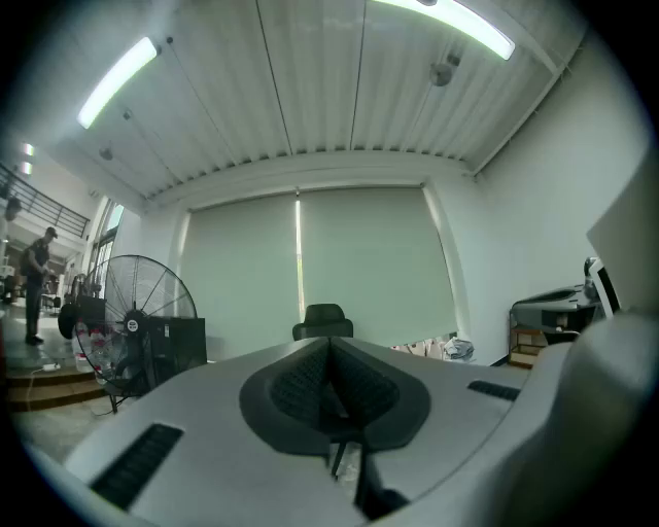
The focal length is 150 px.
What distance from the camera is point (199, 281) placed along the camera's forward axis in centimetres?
131.2

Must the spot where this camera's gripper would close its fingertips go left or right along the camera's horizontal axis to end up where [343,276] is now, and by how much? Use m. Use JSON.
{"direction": "right", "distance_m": 0.123}

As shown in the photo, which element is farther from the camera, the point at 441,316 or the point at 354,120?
the point at 441,316

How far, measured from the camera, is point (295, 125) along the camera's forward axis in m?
1.023

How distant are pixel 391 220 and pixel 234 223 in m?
1.573

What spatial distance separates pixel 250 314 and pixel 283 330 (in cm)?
33.2

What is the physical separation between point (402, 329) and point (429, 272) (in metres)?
0.602

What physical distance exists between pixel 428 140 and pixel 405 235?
1.068 m

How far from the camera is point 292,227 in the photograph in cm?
140.9

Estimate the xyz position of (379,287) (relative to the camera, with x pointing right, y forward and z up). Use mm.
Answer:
(447, 1313, -210)

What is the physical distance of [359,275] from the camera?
4.374 ft

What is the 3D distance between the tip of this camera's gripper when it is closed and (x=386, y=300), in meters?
1.312

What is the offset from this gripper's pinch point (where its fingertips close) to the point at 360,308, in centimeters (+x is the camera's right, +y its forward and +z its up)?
(27.0, 117.3, -32.7)

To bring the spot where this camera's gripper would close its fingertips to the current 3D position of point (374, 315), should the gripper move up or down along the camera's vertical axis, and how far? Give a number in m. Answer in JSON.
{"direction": "down", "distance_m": 0.392}

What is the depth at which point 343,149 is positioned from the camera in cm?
132.6

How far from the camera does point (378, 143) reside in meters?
1.269

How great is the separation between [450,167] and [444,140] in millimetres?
327

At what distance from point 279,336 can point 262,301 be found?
0.339 metres

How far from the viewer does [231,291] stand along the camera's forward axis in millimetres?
1298

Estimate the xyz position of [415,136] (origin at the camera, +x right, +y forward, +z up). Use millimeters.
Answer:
(863, 1167, 1263)

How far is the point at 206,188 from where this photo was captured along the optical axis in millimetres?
1276

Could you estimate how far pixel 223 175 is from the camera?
1.284 m

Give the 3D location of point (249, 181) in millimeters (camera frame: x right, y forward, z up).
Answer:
(-761, 1317, 798)
